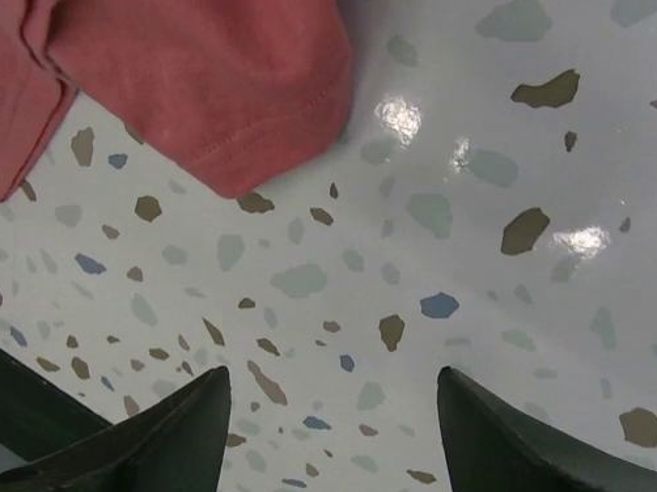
left or right for the cloth at (236, 84)
A. left B. right
Answer: A
How far forward must the end effector still travel before its fingertips draw level with the cloth at (236, 84)?
A. 112 millimeters B. 53 millimeters C. 77 millimeters
Answer: C
